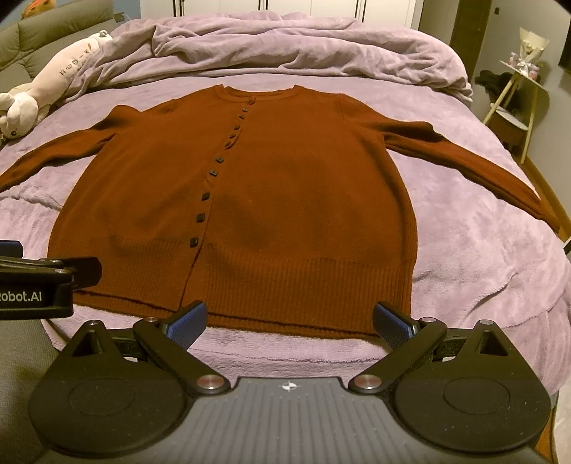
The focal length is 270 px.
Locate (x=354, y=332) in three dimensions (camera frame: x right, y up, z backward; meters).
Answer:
(0.057, -0.080, -0.219)

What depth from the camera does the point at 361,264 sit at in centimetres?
24.8

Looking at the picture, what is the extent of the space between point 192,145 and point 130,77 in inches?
24.18

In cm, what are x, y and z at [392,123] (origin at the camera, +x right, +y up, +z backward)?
(17.9, 20.7, -40.8)

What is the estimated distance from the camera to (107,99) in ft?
1.92

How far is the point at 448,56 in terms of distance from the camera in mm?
609

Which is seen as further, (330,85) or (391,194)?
(330,85)

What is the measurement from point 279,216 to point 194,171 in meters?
0.14

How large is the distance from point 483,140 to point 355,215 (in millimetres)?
470

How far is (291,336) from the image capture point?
22.1 cm

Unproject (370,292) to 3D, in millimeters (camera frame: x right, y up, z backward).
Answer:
(74, -47, -233)

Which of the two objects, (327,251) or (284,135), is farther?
(284,135)

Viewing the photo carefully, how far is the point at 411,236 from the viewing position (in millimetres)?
246

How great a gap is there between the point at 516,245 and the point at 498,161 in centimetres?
25.2

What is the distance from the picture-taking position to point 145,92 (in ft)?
1.90

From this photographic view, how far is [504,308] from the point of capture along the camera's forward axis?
0.753 feet

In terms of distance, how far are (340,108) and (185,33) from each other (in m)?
0.70

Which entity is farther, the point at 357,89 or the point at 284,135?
the point at 357,89

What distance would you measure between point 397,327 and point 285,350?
13.5cm

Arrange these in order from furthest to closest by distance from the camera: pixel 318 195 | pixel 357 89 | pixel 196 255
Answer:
pixel 357 89
pixel 318 195
pixel 196 255

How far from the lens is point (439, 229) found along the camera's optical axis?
0.27 m

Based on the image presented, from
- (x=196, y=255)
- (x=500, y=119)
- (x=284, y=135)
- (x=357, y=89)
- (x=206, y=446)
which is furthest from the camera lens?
(x=500, y=119)

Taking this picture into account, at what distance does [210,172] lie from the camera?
12.47 inches
